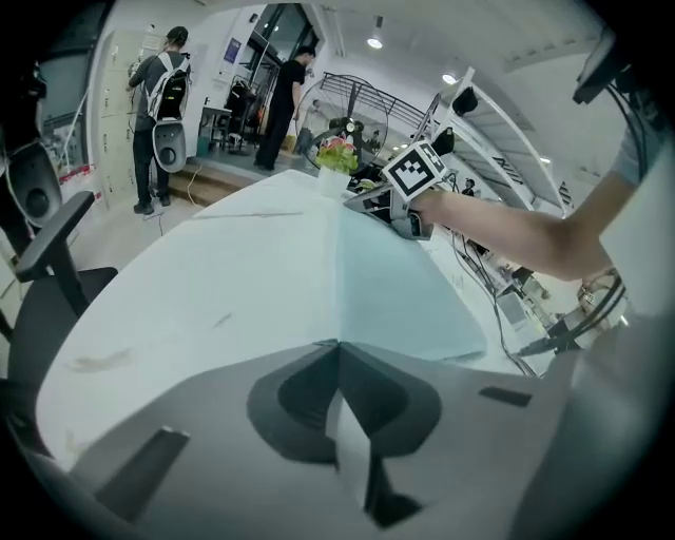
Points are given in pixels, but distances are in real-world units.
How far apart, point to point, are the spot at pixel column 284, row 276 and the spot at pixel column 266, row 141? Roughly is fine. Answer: 244 cm
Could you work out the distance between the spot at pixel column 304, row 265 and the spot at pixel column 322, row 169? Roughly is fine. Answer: 30 cm
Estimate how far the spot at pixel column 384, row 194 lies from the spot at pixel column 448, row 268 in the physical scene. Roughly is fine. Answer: 27 cm
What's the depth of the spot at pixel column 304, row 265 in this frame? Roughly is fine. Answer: 17 cm
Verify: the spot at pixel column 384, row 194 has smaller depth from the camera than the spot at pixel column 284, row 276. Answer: No
